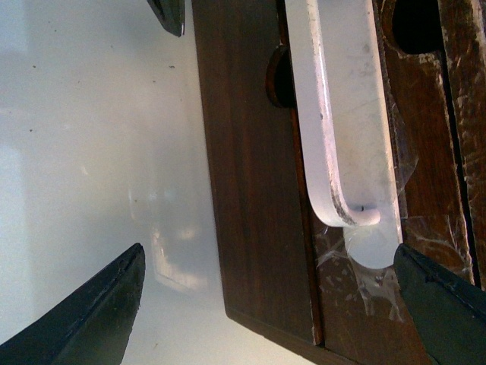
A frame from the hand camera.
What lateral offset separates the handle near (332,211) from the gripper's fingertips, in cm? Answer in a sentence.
The left-right offset of the handle near (332,211) with respect to the end effector is 2.9 centimeters to the right.
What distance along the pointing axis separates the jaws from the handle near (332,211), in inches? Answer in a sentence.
The handle near (332,211) lies ahead of the gripper tips, along the gripper axis, by 1.0 inches.
